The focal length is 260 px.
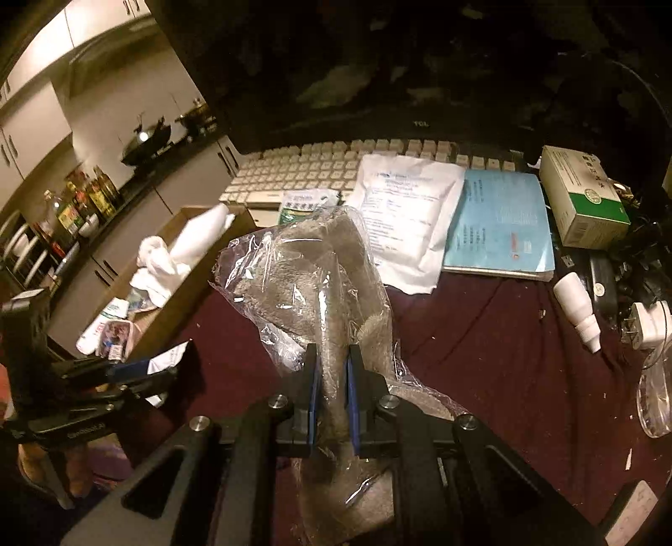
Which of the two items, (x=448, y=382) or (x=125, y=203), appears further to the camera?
(x=125, y=203)

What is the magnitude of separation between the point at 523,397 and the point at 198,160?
1213mm

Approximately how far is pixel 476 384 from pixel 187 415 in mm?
229

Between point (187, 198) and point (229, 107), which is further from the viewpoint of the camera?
point (187, 198)

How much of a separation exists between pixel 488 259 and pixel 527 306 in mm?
50

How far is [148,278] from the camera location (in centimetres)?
27.0

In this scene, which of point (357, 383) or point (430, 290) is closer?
point (357, 383)

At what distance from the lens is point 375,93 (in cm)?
24.2

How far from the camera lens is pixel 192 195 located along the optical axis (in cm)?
93.7

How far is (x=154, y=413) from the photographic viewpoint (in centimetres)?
18.3

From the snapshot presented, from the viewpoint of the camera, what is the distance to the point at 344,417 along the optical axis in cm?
9.9

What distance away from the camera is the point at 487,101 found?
0.18 metres

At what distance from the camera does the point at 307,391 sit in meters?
0.09

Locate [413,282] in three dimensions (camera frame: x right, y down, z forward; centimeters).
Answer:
(6.4, -0.1, 20.2)

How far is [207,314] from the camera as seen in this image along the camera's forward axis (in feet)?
0.81

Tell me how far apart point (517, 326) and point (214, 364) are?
24.7 cm

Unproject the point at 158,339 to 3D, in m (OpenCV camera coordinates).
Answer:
(-0.181, 0.058, 0.222)

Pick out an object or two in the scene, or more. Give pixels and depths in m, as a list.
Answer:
- blue booklet (500,223): 0.185 m
